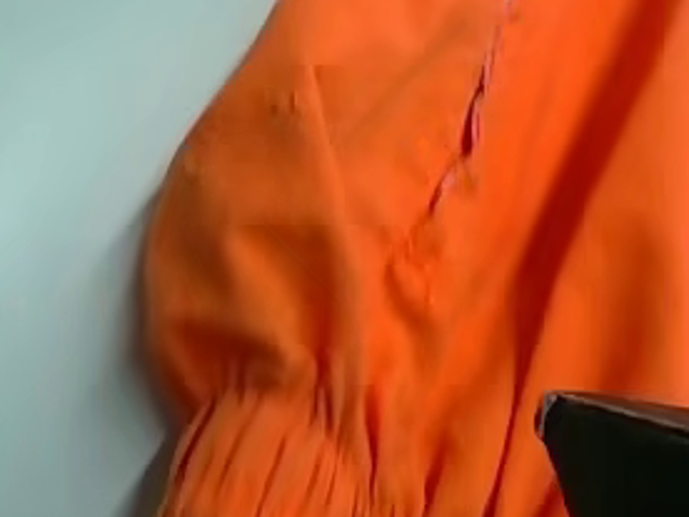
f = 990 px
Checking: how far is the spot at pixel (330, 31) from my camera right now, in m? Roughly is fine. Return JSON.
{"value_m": 0.16}

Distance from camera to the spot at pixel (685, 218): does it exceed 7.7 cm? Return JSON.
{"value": true}

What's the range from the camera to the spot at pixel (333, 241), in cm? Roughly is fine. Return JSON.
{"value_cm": 16}

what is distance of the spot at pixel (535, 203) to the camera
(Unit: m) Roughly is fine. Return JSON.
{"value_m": 0.19}

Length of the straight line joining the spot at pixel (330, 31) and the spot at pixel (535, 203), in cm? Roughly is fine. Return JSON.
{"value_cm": 5}

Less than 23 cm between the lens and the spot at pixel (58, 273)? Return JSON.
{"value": true}

